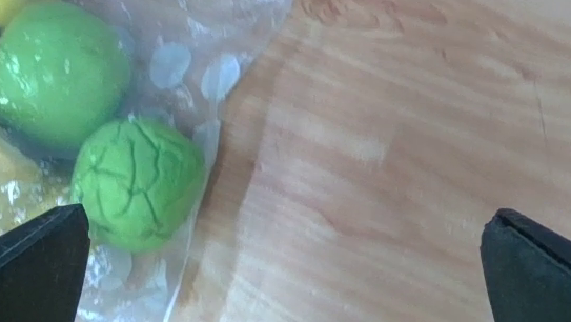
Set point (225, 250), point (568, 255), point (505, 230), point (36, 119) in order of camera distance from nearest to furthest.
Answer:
point (568, 255)
point (505, 230)
point (36, 119)
point (225, 250)

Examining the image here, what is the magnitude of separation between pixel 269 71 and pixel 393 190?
0.326ft

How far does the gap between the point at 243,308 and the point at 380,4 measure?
18.8cm

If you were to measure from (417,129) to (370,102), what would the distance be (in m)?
0.03

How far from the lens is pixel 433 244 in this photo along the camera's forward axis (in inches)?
14.35

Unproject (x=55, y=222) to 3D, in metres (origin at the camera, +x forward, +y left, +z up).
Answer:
(0.137, 0.046, -0.012)

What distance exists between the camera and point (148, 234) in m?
0.34

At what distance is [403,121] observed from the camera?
1.228ft

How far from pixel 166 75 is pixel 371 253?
0.16 m

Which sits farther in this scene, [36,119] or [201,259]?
[201,259]

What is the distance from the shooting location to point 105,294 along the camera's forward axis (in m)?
0.40

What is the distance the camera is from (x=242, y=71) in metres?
0.40

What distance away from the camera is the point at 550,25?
36.2cm

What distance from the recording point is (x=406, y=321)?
364 mm

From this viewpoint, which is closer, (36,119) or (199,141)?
(36,119)

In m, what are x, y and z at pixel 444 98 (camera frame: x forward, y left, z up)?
(0.371, -0.087, 0.034)

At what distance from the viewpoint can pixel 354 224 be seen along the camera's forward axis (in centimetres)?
37.5

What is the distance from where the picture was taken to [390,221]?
0.37 meters

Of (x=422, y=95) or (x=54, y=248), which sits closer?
(x=54, y=248)

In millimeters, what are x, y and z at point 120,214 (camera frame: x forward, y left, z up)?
(337, 82, -26)

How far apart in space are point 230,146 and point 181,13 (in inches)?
3.50

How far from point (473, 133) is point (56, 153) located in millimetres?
227

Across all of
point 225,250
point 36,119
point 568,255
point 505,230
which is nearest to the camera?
point 568,255
